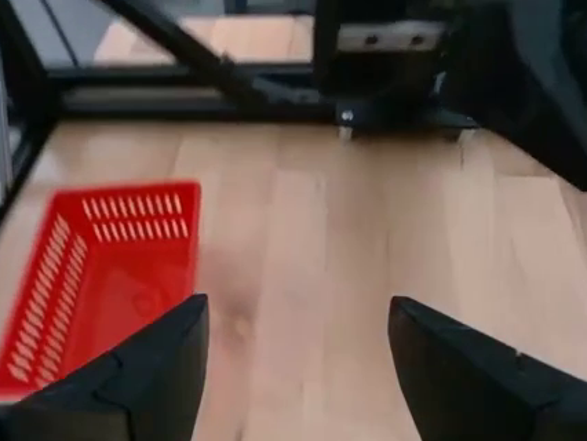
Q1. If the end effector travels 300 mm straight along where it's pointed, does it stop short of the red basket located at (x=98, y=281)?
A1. nope

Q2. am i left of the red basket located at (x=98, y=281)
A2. nope

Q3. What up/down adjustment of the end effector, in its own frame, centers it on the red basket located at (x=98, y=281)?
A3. down: 96 mm

